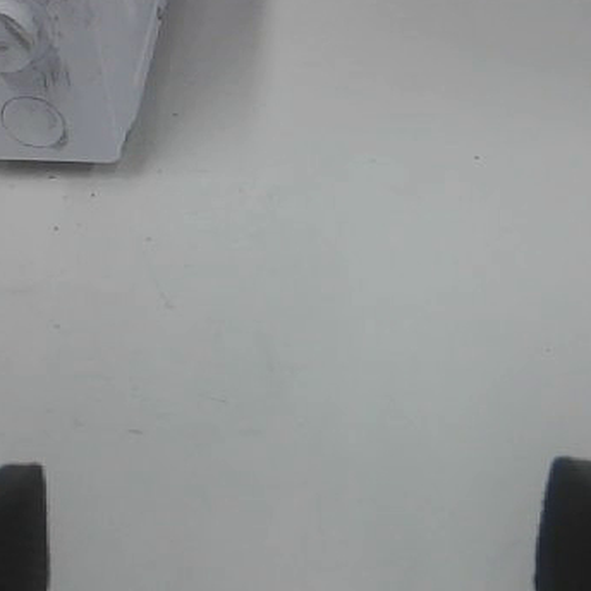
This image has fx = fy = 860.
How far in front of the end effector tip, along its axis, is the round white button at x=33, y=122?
16.0 in
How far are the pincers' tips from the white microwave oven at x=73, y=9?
15.3 in
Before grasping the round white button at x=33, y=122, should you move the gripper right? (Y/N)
N
